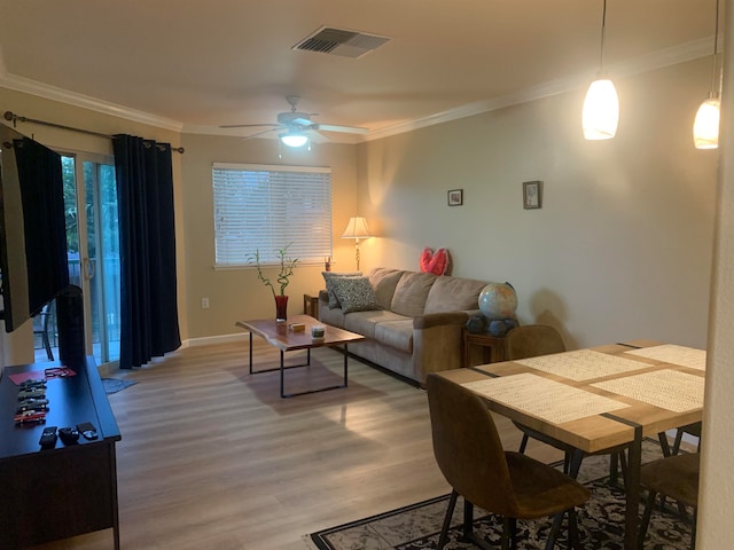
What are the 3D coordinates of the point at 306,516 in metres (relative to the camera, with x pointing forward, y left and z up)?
(2.62, 0.29, -1.17)

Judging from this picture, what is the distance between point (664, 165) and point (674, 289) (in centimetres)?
80

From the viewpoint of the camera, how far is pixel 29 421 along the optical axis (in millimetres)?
2279

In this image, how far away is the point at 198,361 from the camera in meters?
5.43

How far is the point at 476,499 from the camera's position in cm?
187

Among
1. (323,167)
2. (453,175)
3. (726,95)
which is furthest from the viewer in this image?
(323,167)

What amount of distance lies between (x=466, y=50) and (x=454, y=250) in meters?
2.33

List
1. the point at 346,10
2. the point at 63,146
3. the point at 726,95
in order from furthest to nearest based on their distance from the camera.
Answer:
the point at 63,146 > the point at 346,10 > the point at 726,95

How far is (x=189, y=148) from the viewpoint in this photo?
5.96 m

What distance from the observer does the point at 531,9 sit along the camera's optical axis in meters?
2.74

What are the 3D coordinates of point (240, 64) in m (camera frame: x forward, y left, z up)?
(3.65, 0.86, 1.42)

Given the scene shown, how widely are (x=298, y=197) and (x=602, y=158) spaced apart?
148 inches

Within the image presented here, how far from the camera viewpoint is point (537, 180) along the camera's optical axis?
174 inches

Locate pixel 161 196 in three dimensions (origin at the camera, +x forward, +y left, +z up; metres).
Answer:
(5.41, 2.06, 0.79)

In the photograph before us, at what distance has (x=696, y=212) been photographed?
3309 mm

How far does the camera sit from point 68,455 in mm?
2078

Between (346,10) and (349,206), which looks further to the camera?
(349,206)

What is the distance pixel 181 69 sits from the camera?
3.74 meters

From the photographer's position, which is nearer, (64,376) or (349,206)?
(64,376)

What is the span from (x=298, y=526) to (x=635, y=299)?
2.66 m

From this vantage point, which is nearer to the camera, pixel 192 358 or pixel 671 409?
pixel 671 409

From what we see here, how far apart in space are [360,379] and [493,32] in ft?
9.92

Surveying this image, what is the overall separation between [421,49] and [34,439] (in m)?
2.91
